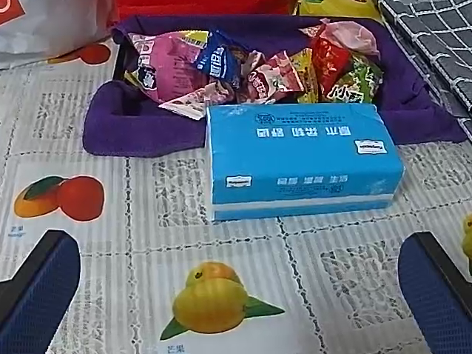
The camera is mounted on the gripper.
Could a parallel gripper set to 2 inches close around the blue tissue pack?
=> no
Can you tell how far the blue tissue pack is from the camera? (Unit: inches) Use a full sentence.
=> Measured from the camera, the blue tissue pack is 13.6 inches away.
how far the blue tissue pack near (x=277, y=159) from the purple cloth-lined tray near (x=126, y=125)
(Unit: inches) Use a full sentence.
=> From the blue tissue pack near (x=277, y=159) to the purple cloth-lined tray near (x=126, y=125) it is 5.8 inches.
